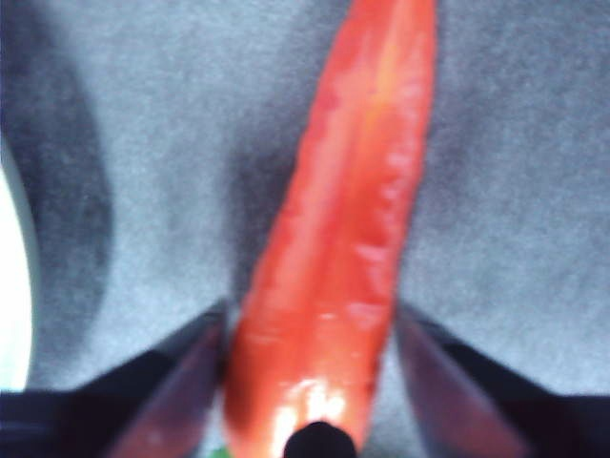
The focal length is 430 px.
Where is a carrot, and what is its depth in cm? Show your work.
Location: (334, 248)
Edge pixels: (277, 216), (402, 243)
Apparent size = sqrt((402 - 277)**2 + (243 - 216)**2) = 128 px
Physical size ~ 2.9 cm
Depth = focal length * physical size / apparent size = 430 * 2.9 / 128 = 9.7 cm
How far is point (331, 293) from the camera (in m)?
0.093
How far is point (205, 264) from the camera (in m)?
0.135
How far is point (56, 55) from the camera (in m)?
0.123
